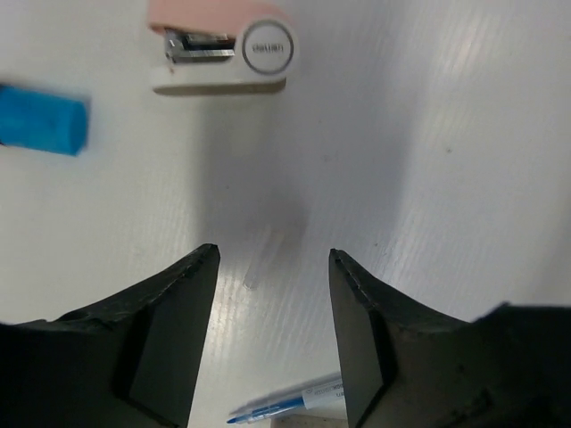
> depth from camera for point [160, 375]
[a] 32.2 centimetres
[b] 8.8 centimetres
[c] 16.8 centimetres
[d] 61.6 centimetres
b
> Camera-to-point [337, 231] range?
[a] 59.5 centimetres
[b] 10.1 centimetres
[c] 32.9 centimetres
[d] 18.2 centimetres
d
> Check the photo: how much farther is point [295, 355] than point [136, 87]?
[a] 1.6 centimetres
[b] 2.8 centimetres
b
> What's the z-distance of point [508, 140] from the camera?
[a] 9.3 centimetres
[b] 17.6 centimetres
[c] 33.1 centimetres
b
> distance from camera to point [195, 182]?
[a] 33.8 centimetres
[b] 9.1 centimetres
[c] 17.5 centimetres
c
